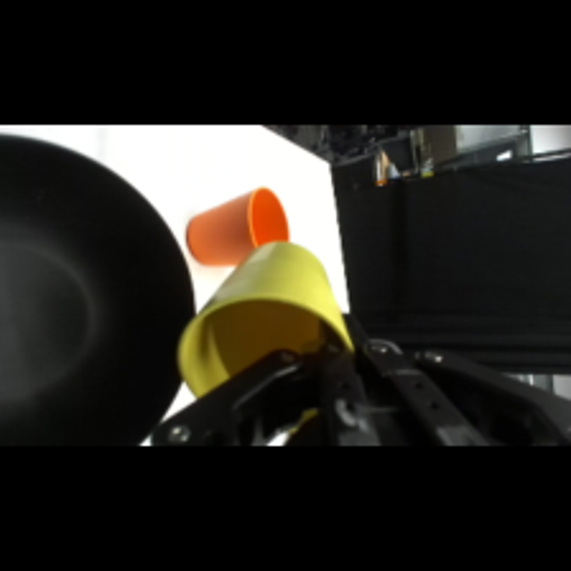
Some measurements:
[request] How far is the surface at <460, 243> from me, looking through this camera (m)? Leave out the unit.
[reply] 1.565
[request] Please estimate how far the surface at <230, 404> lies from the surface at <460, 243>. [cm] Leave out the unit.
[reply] 174.6
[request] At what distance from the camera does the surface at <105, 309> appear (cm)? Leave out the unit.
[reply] 22.5
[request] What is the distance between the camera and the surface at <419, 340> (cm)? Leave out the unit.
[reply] 164.7
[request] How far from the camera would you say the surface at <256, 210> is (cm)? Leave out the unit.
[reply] 33.6
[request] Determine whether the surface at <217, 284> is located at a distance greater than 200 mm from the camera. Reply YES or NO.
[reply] YES
